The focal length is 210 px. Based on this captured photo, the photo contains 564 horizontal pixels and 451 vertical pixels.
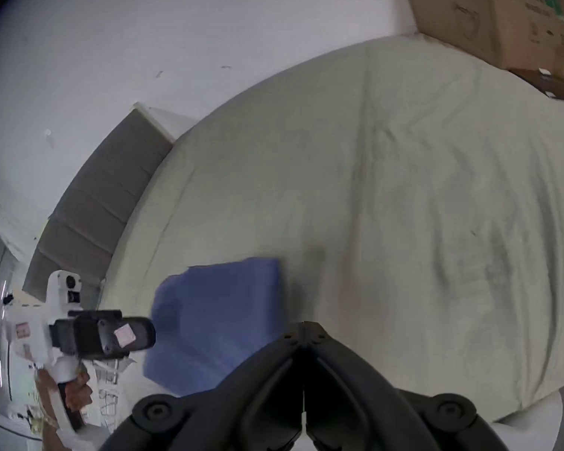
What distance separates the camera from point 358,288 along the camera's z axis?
190 mm

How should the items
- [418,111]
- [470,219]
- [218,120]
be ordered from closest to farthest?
[470,219], [418,111], [218,120]

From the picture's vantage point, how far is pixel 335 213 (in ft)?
0.83

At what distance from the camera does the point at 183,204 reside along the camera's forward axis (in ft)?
1.68

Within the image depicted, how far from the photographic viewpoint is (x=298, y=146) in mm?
374

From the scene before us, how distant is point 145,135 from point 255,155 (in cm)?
102.1

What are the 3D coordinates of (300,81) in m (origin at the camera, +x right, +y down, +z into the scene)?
(0.051, -0.489, 0.612)

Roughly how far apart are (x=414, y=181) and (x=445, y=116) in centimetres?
16.4

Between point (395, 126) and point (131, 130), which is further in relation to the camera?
point (131, 130)

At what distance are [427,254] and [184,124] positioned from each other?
140.4 cm

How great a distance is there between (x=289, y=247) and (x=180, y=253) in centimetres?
25.4

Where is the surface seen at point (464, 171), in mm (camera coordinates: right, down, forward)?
(217, -70, 185)

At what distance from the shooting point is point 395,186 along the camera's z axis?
8.94 inches

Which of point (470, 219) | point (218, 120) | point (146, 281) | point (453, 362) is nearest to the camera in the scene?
point (453, 362)

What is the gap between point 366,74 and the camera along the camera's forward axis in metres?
0.43

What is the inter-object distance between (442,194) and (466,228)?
4.9 centimetres

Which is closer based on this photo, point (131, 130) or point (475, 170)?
point (475, 170)

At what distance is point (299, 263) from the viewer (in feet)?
0.79

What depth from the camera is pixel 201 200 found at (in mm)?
463

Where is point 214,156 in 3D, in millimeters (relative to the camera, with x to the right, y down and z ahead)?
(-195, -199, 574)

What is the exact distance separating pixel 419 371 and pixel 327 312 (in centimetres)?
10.4

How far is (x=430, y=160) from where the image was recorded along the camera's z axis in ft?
0.72

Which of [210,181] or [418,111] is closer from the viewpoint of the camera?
[418,111]
